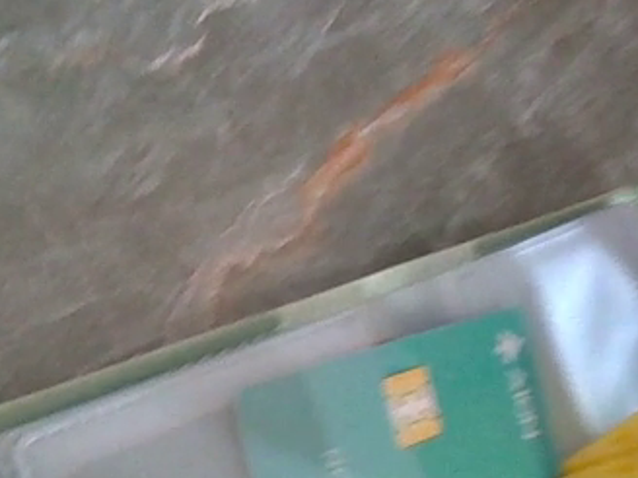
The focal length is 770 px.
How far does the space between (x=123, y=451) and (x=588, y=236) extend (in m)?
0.10

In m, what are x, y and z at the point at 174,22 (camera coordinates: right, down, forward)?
(-0.022, -0.033, 0.124)

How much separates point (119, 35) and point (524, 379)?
8.4cm

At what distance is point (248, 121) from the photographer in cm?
12.6

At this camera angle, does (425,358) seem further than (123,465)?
Yes

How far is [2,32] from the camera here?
0.361 feet

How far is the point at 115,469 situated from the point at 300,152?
0.06 m

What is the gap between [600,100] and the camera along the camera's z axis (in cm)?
17.7

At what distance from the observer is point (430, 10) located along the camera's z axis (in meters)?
0.15

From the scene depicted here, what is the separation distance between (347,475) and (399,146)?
6.2cm

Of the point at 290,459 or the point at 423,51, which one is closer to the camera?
the point at 290,459

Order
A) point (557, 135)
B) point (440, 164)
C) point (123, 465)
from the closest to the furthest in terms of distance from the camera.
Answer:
1. point (123, 465)
2. point (440, 164)
3. point (557, 135)

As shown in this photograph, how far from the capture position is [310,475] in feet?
0.35

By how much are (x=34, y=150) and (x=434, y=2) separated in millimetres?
85

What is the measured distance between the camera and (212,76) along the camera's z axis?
0.410 feet

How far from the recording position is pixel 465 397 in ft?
0.40

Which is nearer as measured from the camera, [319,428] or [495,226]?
[319,428]

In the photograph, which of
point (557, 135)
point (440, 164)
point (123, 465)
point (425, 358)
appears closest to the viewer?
point (123, 465)

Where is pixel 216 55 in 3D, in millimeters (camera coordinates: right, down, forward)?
(-16, -28, 126)

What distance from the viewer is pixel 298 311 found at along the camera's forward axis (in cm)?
12.1

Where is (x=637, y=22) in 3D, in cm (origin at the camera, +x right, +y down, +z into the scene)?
(8.1, -5.5, 19.3)

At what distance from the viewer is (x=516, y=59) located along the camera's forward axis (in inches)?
6.49

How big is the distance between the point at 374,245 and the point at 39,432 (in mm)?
63
